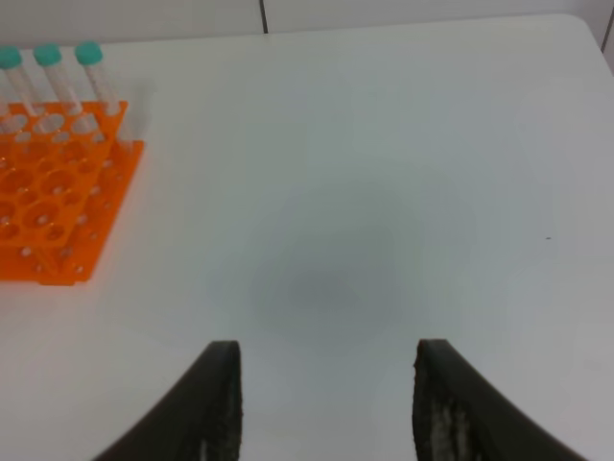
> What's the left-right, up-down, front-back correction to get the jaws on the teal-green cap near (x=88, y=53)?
left 0.165 metres, then up 0.023 metres, then forward 0.392 metres
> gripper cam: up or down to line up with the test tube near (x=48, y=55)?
up
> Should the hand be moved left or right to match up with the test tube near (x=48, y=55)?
left
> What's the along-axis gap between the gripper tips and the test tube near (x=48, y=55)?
0.397 metres
